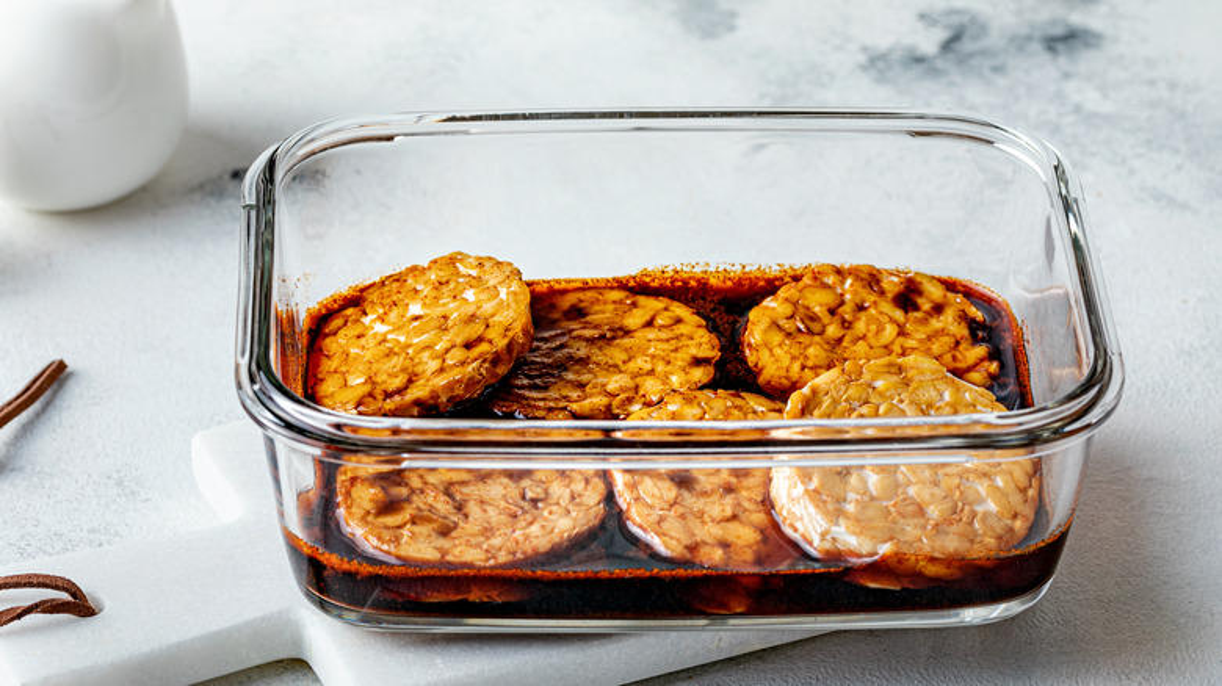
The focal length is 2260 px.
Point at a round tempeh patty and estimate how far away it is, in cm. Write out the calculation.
Location: (470, 512)
Edge pixels: (342, 509), (605, 512)
Apparent size = √((605 − 342)² + (512 − 509)²) = 263 px
Actual size ≈ 5.9 cm
Depth = focal length × actual size / apparent size = 2260 × 5.9 / 263 = 50.7 cm
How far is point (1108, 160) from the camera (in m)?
0.724
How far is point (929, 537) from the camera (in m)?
0.506
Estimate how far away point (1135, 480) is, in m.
0.592
